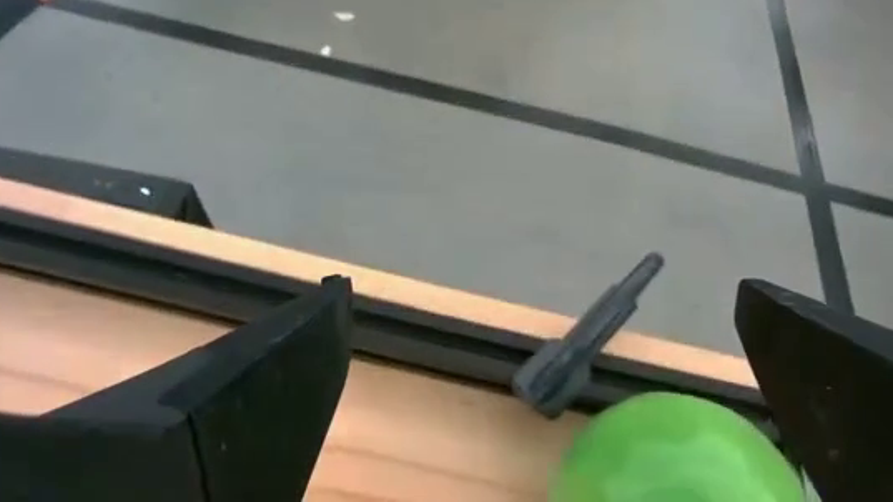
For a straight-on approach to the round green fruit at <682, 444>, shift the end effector 4.5 cm to the right and 7.3 cm down.
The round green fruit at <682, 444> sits 16.7 cm from the camera.
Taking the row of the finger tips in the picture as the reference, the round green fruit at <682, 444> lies below it.
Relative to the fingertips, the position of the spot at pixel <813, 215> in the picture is higher.
